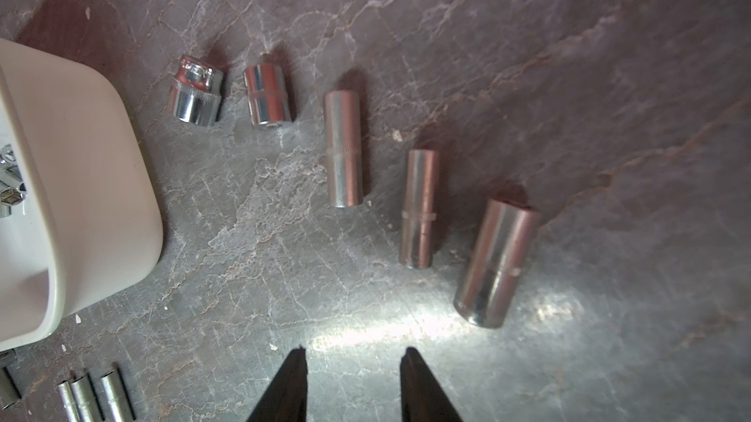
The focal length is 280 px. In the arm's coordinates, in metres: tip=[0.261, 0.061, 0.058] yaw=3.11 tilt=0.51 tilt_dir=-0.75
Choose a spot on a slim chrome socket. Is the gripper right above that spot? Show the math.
Slim chrome socket: at (419, 215)
Going straight down, the gripper lands at: (390, 302)
Offset right in the image ≈ 0.016 m
Offset up in the image ≈ 0.046 m
Image right, in the arm's axes = (cos(yaw), sin(yaw)) = (cos(3.11), sin(3.11)) = (-1.000, 0.032)
Image up, in the arm's axes = (-sin(yaw), cos(yaw)) = (-0.032, -1.000)
Move = offset right × image right + offset up × image up = 0.016 × (-1.000, 0.032) + 0.046 × (-0.032, -1.000) = (-0.017, -0.045) m
Goal = tip + move = (0.261, 0.061) + (-0.017, -0.045) = (0.244, 0.016) m
Distance to move = √((-0.017)² + (-0.045)²) = 0.048 m
Lined up (within 0.02 m)? 0.048 ≥ 0.02, so no
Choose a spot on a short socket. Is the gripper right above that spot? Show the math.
Short socket: at (264, 82)
Going straight down, the gripper lands at: (390, 302)
Offset right in the image ≈ -0.057 m
Offset up in the image ≈ 0.100 m
Image right, in the arm's axes = (cos(yaw), sin(yaw)) = (cos(3.11), sin(3.11)) = (-1.000, 0.032)
Image up, in the arm's axes = (-sin(yaw), cos(yaw)) = (-0.032, -1.000)
Move = offset right × image right + offset up × image up = -0.057 × (-1.000, 0.032) + 0.100 × (-0.032, -1.000) = (0.054, -0.102) m
Goal = tip + move = (0.261, 0.061) + (0.054, -0.102) = (0.315, -0.041) m
Distance to move = √(0.054² + (-0.102)²) = 0.115 m
Lined up (within 0.02 m)? 0.115 ≥ 0.02, so no
